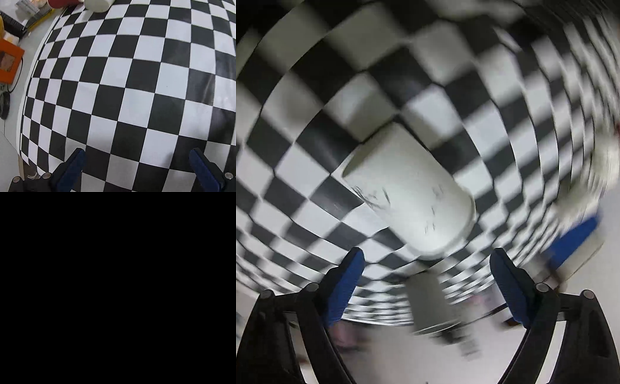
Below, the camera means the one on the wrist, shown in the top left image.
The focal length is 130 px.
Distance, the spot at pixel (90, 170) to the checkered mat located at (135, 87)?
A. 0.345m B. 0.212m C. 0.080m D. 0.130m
D. 0.130m
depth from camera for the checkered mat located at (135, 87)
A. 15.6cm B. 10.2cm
A. 15.6cm
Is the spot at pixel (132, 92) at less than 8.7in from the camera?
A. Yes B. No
A. Yes
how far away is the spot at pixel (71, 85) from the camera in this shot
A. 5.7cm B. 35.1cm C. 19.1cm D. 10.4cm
C. 19.1cm
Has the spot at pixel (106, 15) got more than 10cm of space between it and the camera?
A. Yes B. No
A. Yes
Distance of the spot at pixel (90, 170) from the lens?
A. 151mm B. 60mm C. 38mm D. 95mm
A. 151mm
